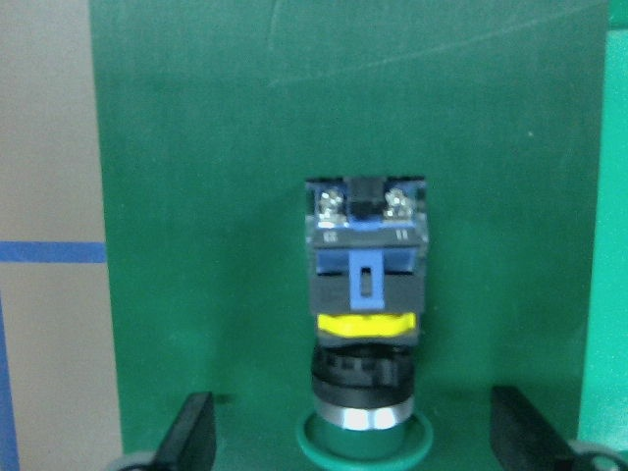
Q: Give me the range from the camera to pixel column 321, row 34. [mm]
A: 132 mm from the camera.
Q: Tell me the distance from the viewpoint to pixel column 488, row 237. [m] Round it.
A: I'd say 0.14 m.
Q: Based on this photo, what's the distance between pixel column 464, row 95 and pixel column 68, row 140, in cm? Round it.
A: 17 cm
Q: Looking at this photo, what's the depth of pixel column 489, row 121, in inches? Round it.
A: Its depth is about 5 in.
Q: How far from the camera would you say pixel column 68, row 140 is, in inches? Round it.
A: 8 in or so.
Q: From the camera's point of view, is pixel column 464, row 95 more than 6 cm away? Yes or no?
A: Yes.
